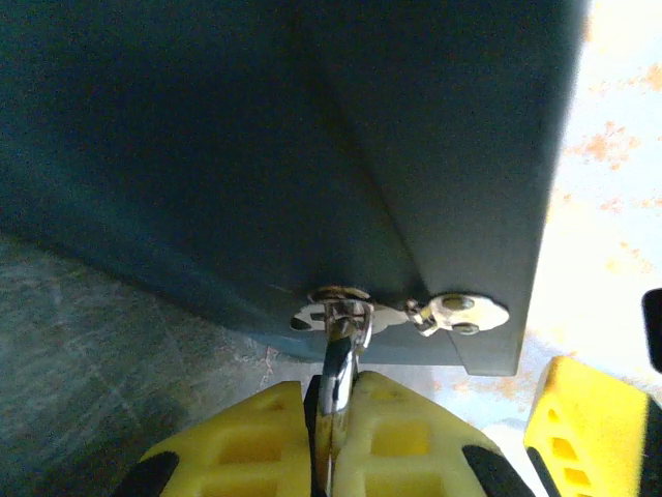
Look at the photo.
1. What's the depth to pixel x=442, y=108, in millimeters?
41mm
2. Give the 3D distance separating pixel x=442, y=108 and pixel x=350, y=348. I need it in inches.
2.0in
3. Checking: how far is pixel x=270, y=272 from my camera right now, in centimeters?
8.0cm
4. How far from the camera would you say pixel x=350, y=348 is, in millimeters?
78mm
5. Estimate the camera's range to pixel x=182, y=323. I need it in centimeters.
9.6cm
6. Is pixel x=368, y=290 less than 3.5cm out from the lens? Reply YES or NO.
NO
